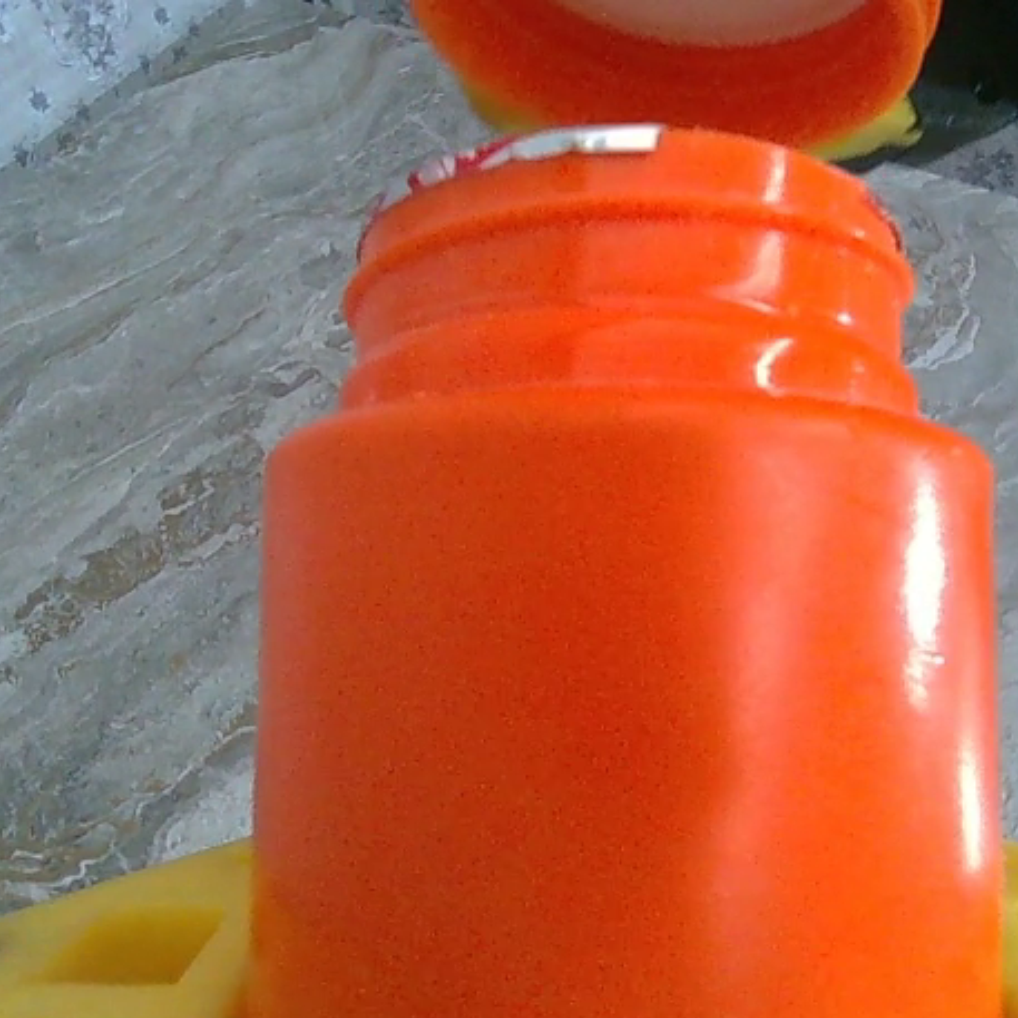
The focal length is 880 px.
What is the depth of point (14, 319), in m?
0.429
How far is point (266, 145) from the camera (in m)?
0.524
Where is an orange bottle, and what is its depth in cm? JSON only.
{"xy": [629, 780], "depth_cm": 4.9}
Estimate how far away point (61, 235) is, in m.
0.466
